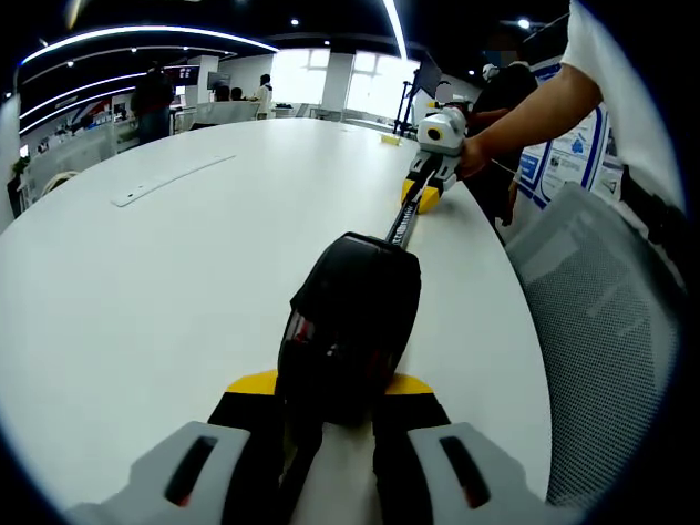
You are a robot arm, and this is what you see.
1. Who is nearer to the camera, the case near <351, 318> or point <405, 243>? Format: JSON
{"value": "case near <351, 318>"}
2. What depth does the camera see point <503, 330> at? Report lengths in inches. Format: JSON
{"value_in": 7.3}
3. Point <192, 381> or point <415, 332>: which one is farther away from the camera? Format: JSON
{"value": "point <415, 332>"}
